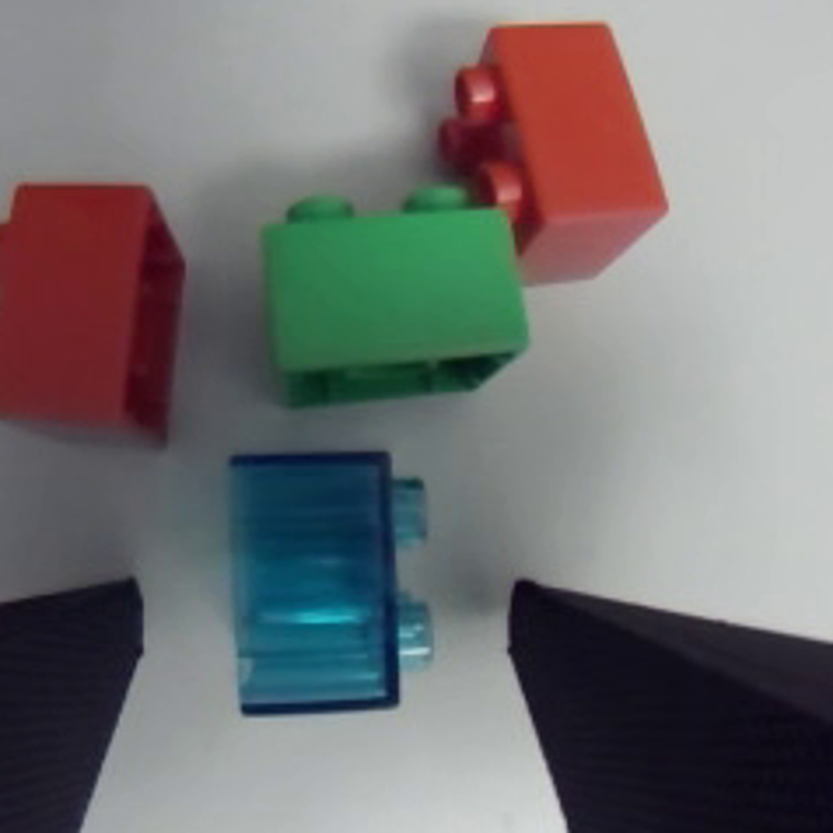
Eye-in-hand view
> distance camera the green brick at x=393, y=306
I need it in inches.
3.8 in.
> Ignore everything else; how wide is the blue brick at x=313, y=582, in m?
0.020 m.
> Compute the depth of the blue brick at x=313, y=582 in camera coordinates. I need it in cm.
9.3 cm.
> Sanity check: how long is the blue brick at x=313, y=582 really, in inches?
1.3 in.
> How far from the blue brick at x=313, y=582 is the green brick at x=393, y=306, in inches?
1.4 in.
